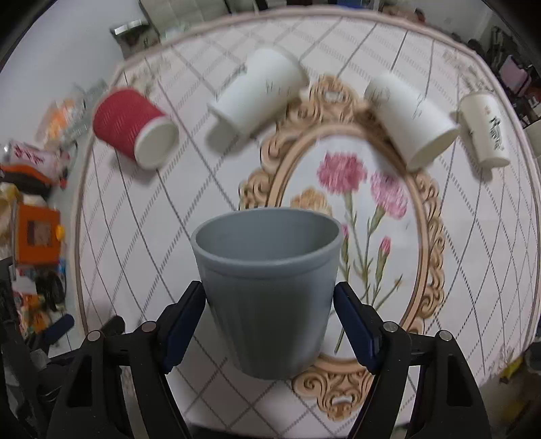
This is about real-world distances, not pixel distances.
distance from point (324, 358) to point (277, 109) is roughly 10.2 inches
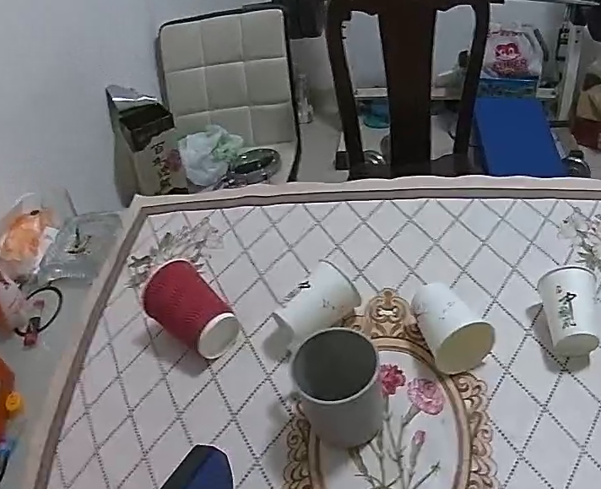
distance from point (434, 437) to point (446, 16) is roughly 89.0 inches
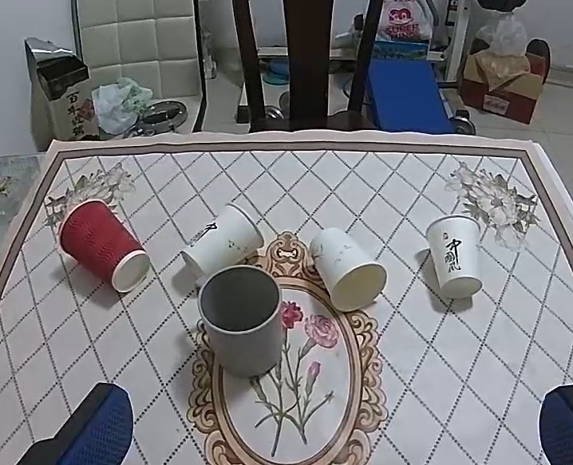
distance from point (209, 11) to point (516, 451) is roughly 91.5 inches
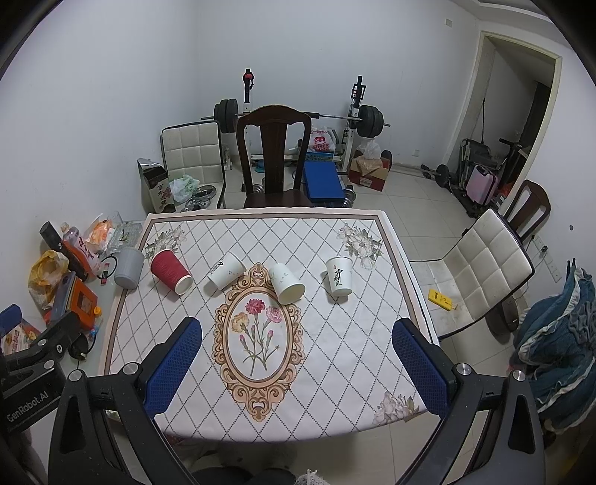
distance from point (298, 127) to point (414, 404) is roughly 98.2 inches
